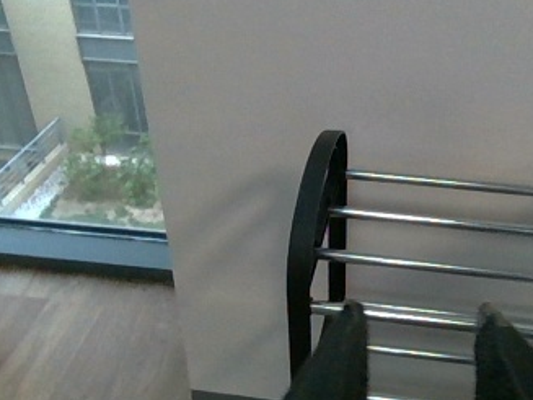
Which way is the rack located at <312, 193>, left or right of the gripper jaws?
Left
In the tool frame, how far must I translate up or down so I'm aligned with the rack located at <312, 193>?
16.5cm down
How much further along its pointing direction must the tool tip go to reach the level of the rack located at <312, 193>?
31.3cm
